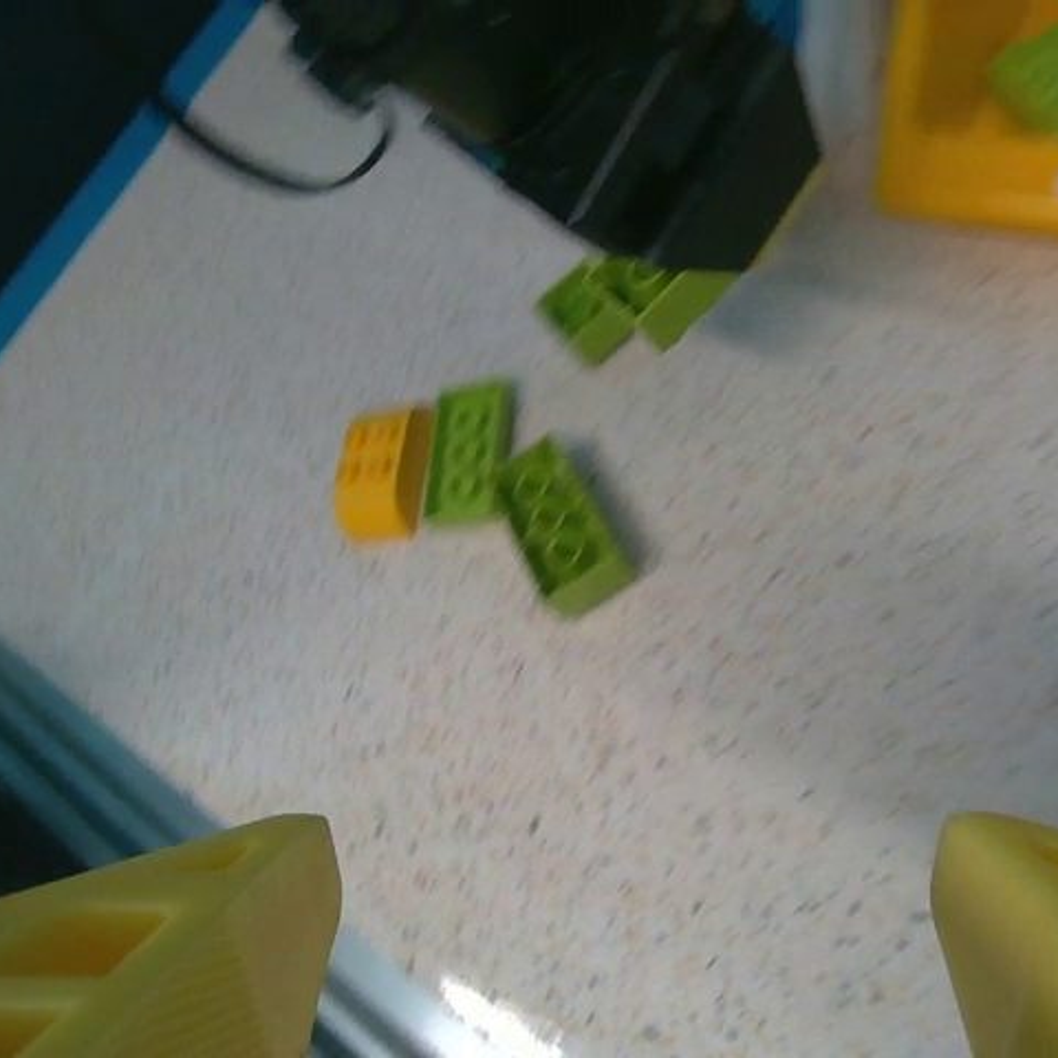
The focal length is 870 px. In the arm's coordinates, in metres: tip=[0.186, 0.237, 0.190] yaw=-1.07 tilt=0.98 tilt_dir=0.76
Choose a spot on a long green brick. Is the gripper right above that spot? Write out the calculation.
Long green brick: pixel (576, 560)
Going straight down, the gripper lands at: (861, 932)
Error right in the picture ≈ -0.080 m
Error up in the picture ≈ 0.120 m
Picture right, in the arm's axes = (cos(yaw), sin(yaw)) = (cos(-1.07), sin(-1.07)) = (0.480, -0.877)
Picture up, in the arm's axes = (-sin(yaw), cos(yaw)) = (0.877, 0.480)
Move = error right · picture right + error up · picture up = -0.080 · (0.480, -0.877) + 0.120 · (0.877, 0.480) = (0.067, 0.128) m
New position = tip + move = (0.186, 0.237) + (0.067, 0.128) = (0.253, 0.365) m
Distance to move = √(0.067² + 0.128²) = 0.144 m
Lined up (within 0.02 m)? 0.144 ≥ 0.02, so no
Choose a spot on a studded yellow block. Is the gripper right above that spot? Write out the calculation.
Studded yellow block: pixel (380, 483)
Going straight down, the gripper lands at: (861, 932)
Error right in the picture ≈ -0.169 m
Error up in the picture ≈ 0.171 m
Picture right, in the arm's axes = (cos(yaw), sin(yaw)) = (cos(-1.07), sin(-1.07)) = (0.480, -0.877)
Picture up, in the arm's axes = (-sin(yaw), cos(yaw)) = (0.877, 0.480)
Move = error right · picture right + error up · picture up = -0.169 · (0.480, -0.877) + 0.171 · (0.877, 0.480) = (0.069, 0.230) m
New position = tip + move = (0.186, 0.237) + (0.069, 0.230) = (0.255, 0.467) m
Distance to move = √(0.069² + 0.230²) = 0.240 m
Lined up (within 0.02 m)? 0.240 ≥ 0.02, so no
